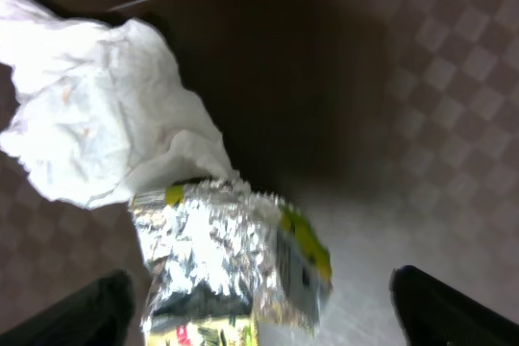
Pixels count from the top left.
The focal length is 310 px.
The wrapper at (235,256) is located 12 mm from the end effector's fingertips.
